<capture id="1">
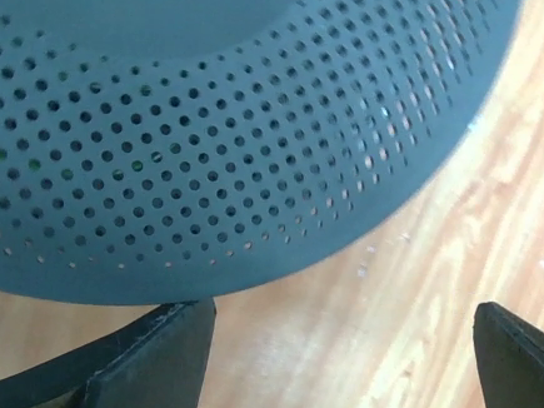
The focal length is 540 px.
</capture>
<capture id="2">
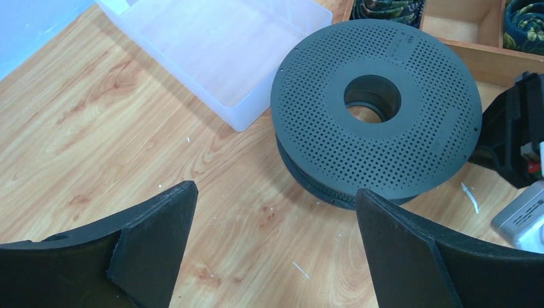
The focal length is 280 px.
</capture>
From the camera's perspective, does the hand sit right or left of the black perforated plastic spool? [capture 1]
right
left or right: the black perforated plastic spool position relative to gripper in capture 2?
right
